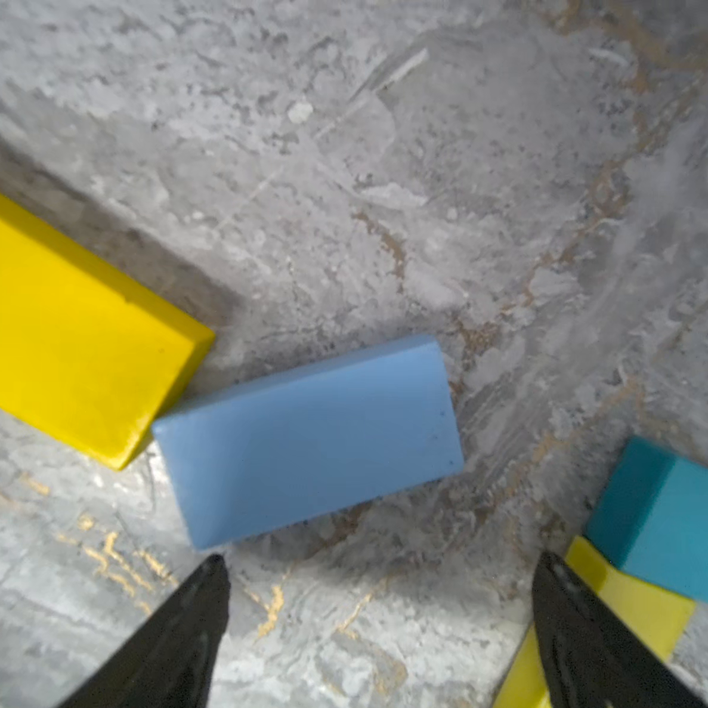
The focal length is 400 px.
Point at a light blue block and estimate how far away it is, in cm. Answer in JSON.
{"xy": [333, 433], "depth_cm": 8.2}
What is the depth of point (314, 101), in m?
0.088
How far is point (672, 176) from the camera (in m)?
0.102
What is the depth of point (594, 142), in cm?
9.8
